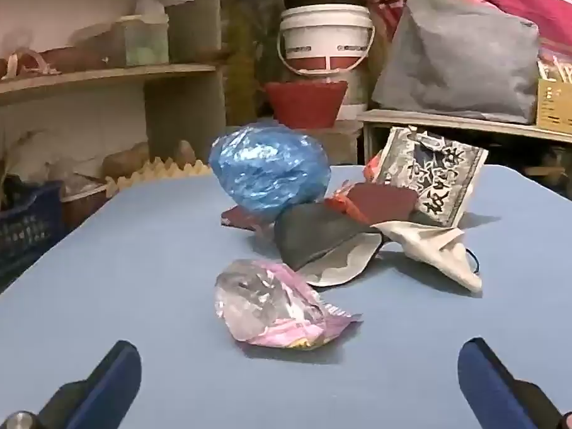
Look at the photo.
Find the true width of the blue plastic bag. I need it in centimeters. Digits only. 9.7
What's the distance to the blue plastic bag from the camera position, in centimeters? Digits only. 33.8
